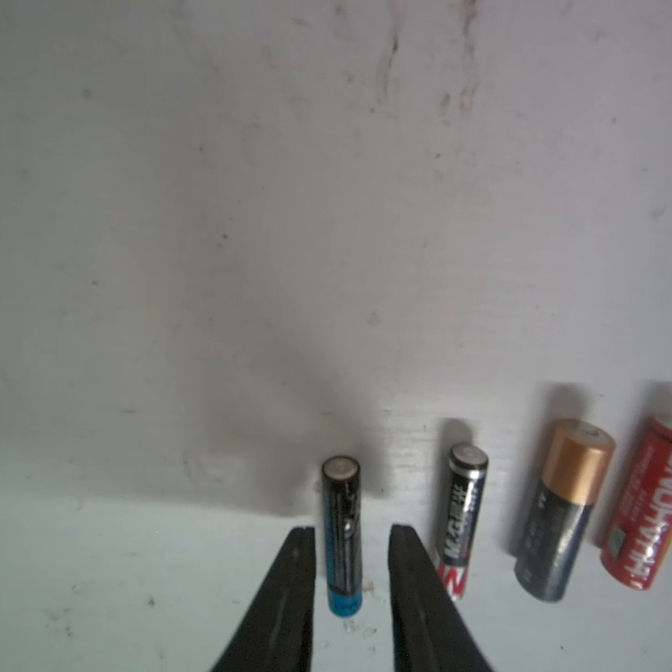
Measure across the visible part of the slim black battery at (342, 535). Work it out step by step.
True size ≈ 4.4 cm
Edge pixels: (340, 455), (345, 617)
Size in pixels = √((345 − 340)² + (617 − 455)²) = 162 px
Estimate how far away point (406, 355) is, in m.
0.092
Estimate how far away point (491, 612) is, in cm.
12.3
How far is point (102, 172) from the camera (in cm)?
7.4
